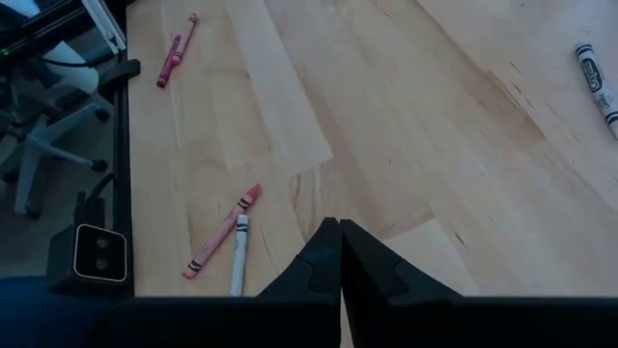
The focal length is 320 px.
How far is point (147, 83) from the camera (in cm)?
38.1
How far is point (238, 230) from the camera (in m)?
0.25
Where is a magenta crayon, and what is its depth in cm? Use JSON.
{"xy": [166, 71], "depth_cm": 37.1}
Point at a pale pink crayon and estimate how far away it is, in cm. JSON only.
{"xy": [249, 197], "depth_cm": 25.9}
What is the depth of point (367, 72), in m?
0.29
